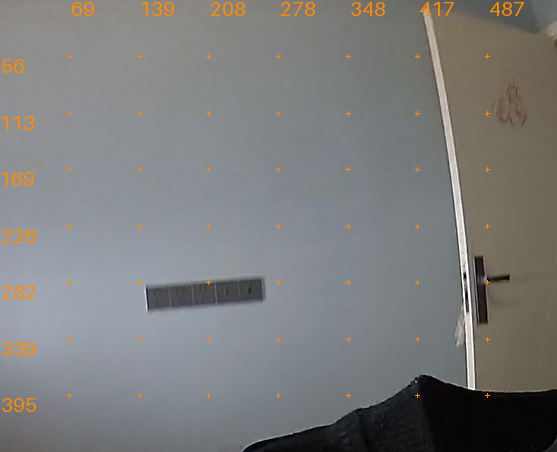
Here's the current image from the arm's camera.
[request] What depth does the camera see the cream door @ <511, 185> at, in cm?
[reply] Approximately 222 cm.
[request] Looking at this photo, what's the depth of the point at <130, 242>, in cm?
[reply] Approximately 208 cm.
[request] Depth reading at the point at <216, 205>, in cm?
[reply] Approximately 217 cm.
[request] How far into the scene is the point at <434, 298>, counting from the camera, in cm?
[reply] Approximately 224 cm.
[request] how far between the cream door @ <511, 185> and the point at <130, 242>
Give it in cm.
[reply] Approximately 151 cm.
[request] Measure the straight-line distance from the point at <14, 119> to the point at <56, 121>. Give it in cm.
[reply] Approximately 17 cm.
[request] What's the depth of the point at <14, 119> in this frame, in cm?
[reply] Approximately 206 cm.
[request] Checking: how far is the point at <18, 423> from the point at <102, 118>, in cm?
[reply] Approximately 120 cm.
